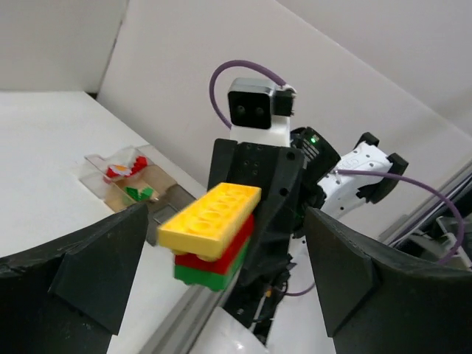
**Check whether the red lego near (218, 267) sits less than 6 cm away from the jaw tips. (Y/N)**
Y

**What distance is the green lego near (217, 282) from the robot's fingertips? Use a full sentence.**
From the fingertips, the distance to the green lego near (217, 282) comes to 1.5 in.

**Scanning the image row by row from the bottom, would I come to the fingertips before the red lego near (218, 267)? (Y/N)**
N.

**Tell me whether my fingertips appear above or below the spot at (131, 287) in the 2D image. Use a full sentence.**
The fingertips appear above the spot at (131, 287) in the 2D image.

